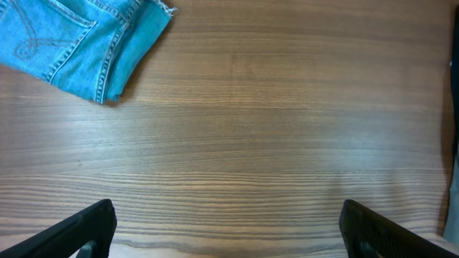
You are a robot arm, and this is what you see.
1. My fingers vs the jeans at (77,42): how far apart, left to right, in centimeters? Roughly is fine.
That's 23 cm to the left.
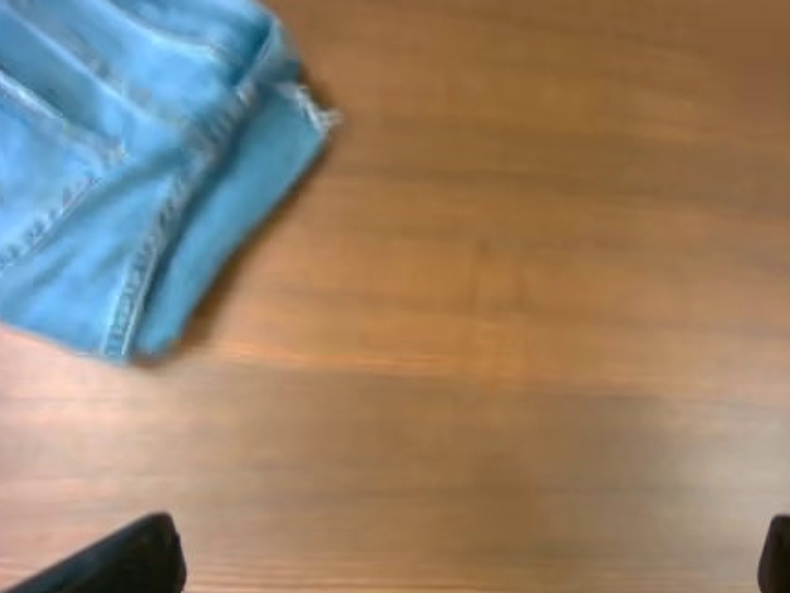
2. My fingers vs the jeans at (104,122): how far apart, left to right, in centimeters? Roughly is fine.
That's 22 cm to the left.
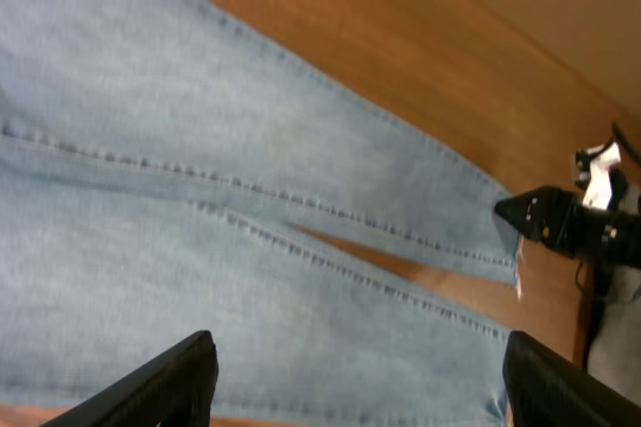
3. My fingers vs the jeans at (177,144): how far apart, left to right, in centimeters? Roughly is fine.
That's 17 cm to the left.
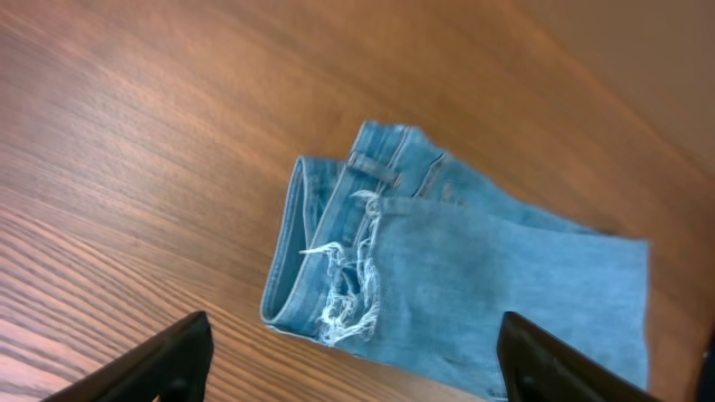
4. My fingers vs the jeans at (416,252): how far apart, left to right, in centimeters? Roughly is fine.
That's 5 cm to the right.
